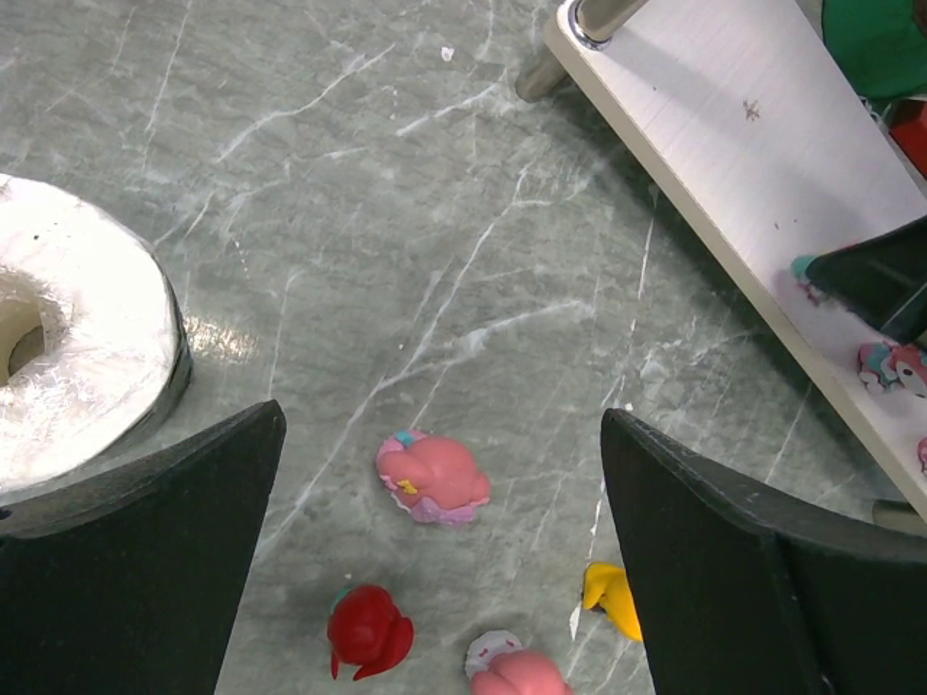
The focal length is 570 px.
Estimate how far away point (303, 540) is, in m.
0.290
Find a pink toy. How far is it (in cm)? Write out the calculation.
Position in the image: (432, 477)
Edge pixels: (397, 501), (470, 453)
Span in the image = √((470 - 397)² + (501 - 453)²) = 87 px
Actual span ≈ 4.2 cm
Depth = focal length × actual span / span in the image = 570 × 4.2 / 87 = 27.5 cm
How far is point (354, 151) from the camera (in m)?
0.324
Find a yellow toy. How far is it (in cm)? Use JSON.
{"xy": [606, 590], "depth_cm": 33.7}
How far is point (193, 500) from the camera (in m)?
0.102
